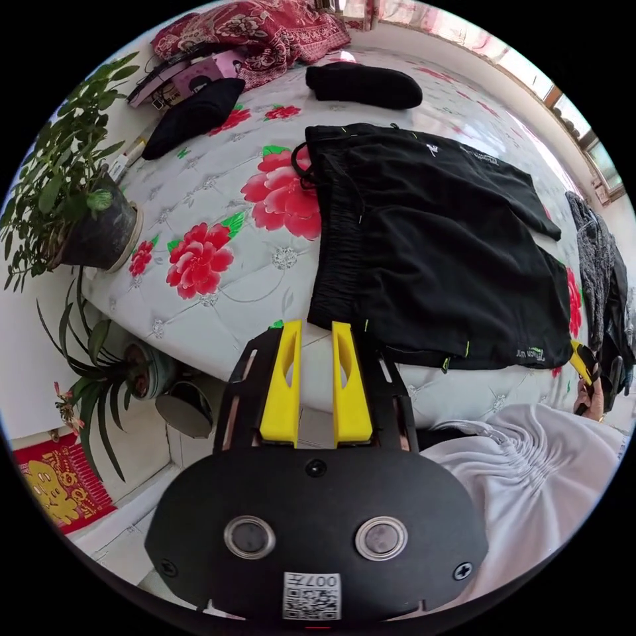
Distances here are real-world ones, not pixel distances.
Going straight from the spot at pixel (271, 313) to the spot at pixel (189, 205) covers 26 centimetres.
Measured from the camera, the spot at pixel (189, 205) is 23 centimetres away.
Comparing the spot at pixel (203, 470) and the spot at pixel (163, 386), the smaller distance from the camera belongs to the spot at pixel (203, 470).
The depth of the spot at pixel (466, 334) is 19 centimetres.
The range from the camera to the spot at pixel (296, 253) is 22 centimetres.
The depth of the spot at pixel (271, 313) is 22 centimetres.
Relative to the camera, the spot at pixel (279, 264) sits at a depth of 22 centimetres.
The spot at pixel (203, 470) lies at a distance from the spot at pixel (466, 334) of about 28 centimetres.
